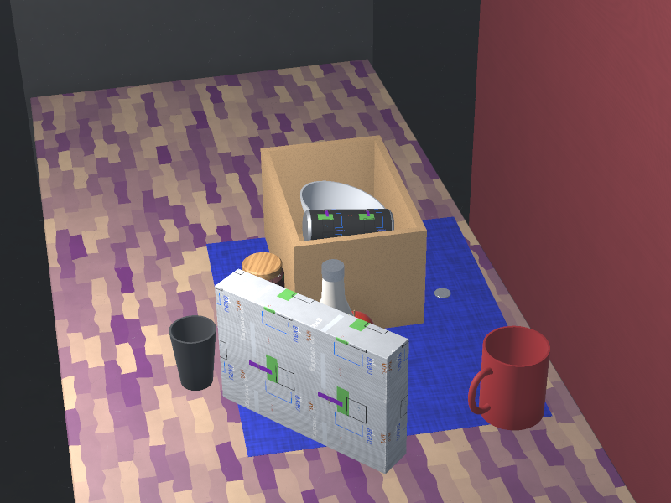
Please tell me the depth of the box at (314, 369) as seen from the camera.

1.78 meters

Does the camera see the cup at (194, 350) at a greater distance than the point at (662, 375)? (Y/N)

N

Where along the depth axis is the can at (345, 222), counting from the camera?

2.02 meters

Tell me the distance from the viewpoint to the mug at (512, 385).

1.82 meters

